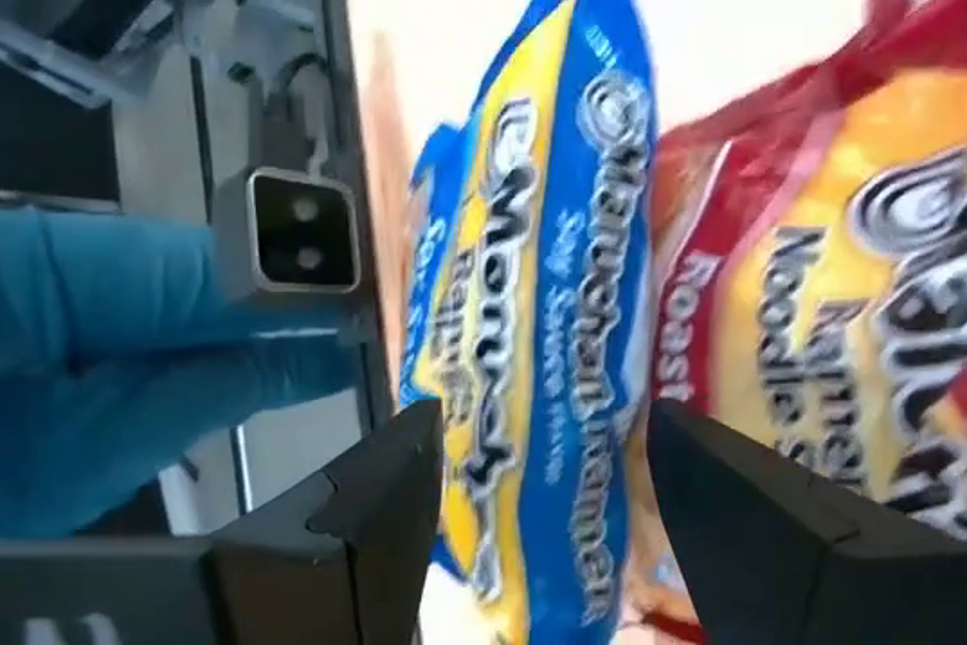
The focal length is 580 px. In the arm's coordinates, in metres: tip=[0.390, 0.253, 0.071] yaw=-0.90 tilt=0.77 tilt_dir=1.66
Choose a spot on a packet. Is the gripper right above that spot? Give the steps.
Packet: at (528, 305)
Going straight down, the gripper lands at: (549, 425)
Gap right in the image: about 0.000 m
Gap up in the image: about 0.023 m
Image right, in the arm's axes = (cos(yaw), sin(yaw)) = (cos(-0.90), sin(-0.90)) = (0.622, -0.783)
Image up, in the arm's axes = (-sin(yaw), cos(yaw)) = (0.783, 0.622)
Move = gap right * image right + gap up * image up = 0.000 * (0.622, -0.783) + 0.023 * (0.783, 0.622) = (0.018, 0.014) m
Target = tip + move = (0.390, 0.253) + (0.018, 0.014) = (0.408, 0.267) m
Distance to move = sqrt(0.018^2 + 0.014^2) = 0.023 m
Lined up (within 0.02 m)? 0.023 >= 0.02, so no
